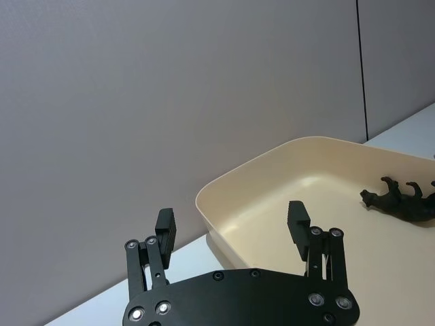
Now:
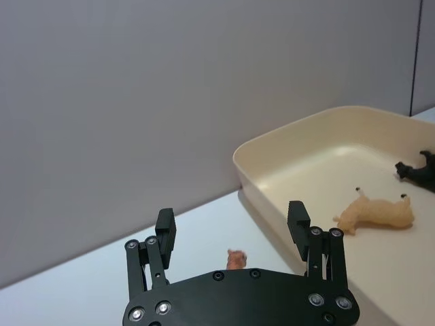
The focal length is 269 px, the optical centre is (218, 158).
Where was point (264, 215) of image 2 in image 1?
[233, 262]
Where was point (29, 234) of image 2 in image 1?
out of view
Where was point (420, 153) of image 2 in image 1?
[381, 179]
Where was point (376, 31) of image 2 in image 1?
[324, 65]
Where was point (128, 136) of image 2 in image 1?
[76, 189]
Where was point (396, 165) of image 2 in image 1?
[361, 193]
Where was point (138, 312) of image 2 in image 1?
on the gripper
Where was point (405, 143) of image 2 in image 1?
[366, 170]
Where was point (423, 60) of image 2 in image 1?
[370, 88]
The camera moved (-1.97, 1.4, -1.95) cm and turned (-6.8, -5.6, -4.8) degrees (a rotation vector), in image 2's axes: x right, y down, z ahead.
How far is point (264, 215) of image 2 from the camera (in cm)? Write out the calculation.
Same point in image 1: (233, 262)
Lens distortion: small
Without the rotation = (233, 262) rotated by (6.8, 5.6, 4.8) degrees = (251, 229)
Shift in y = 229 − 215 = 14 px
Pixels from centre = 229 − 158 = 71 px
Depth = (focal length × move down − pixels from centre × move ahead) / shift = (269 × 1.4 − 71 × (-1.95)) / 14 = (376.6 − (-138.45)) / 14 = 515.05 / 14 = 36.8 cm
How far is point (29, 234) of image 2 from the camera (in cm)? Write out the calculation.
Same point in image 1: out of view, so can't triangulate
Depth ≈ 35.2 cm
